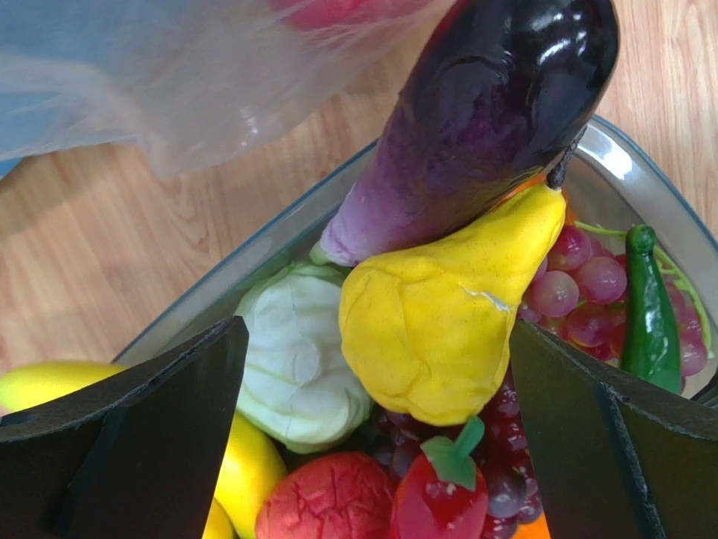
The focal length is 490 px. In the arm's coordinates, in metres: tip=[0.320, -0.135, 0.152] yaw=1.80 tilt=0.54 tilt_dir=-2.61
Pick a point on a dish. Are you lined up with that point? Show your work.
Dish: pixel (228, 281)
Going straight down, the gripper lands at: (382, 328)
Offset right in the picture ~ -0.087 m
Offset up in the picture ~ -0.016 m, ignoring height (the point only appears above the landing spot because of the viewpoint)
Picture right, in the arm's axes = (cos(yaw), sin(yaw)) = (cos(1.80), sin(1.80)) = (-0.227, 0.974)
Picture up, in the arm's axes = (-sin(yaw), cos(yaw)) = (-0.974, -0.227)
Move = offset right * picture right + offset up * picture up = -0.087 * (-0.227, 0.974) + (-0.016) * (-0.974, -0.227) = (0.035, -0.081) m
Goal = tip + move = (0.320, -0.135) + (0.035, -0.081) = (0.355, -0.216) m
Length of the move = sqrt(0.035**2 + (-0.081)**2) = 0.088 m
Lined up (within 0.02 m)? 0.088 >= 0.02, so no
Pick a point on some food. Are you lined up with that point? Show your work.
Food: pixel (436, 315)
Going straight down, the gripper lands at: (382, 328)
Offset right in the picture ~ 0.017 m
Offset up in the picture ~ 0.005 m
Picture right, in the arm's axes = (cos(yaw), sin(yaw)) = (cos(1.80), sin(1.80)) = (-0.227, 0.974)
Picture up, in the arm's axes = (-sin(yaw), cos(yaw)) = (-0.974, -0.227)
Move = offset right * picture right + offset up * picture up = 0.017 * (-0.227, 0.974) + 0.005 * (-0.974, -0.227) = (-0.009, 0.015) m
Goal = tip + move = (0.320, -0.135) + (-0.009, 0.015) = (0.311, -0.120) m
Length of the move = sqrt((-0.009)**2 + 0.015**2) = 0.017 m
Lined up (within 0.02 m)? 0.017 < 0.02, so yes
